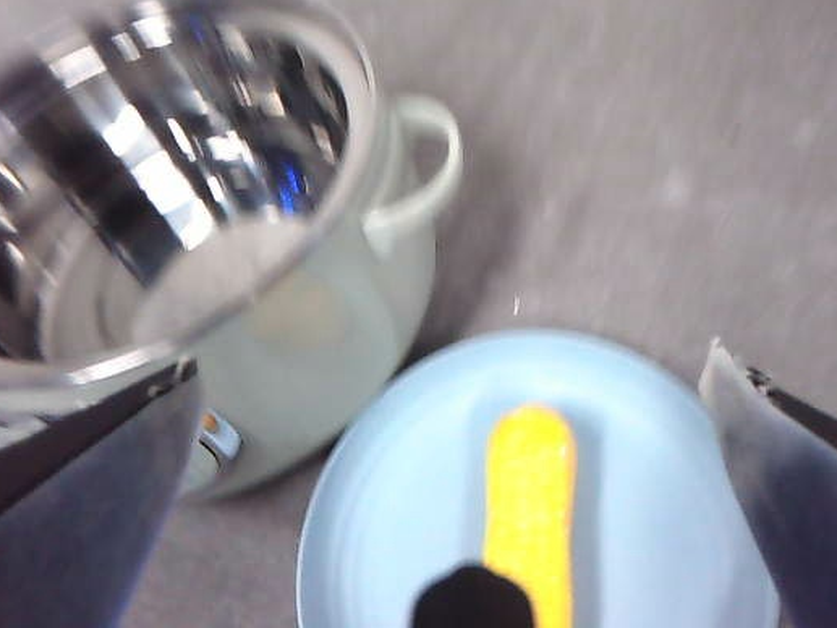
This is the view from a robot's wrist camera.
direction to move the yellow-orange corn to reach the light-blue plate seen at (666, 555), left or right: right
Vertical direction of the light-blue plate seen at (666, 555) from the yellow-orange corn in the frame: down
